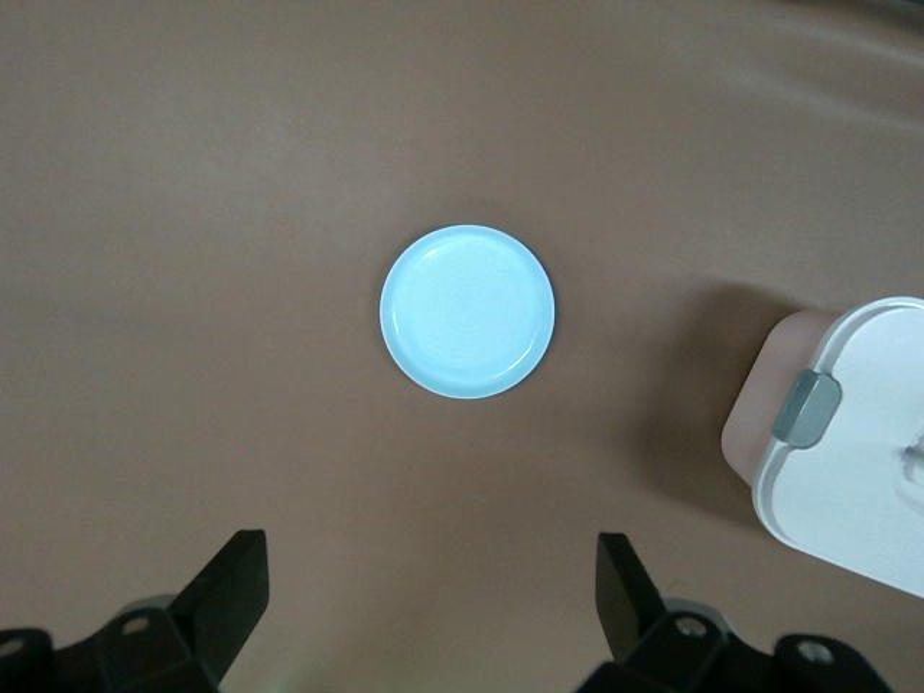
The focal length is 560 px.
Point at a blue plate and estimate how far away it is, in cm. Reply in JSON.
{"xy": [467, 295], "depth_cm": 60.3}
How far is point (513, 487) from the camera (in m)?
0.650
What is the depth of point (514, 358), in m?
0.612
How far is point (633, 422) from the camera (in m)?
0.635
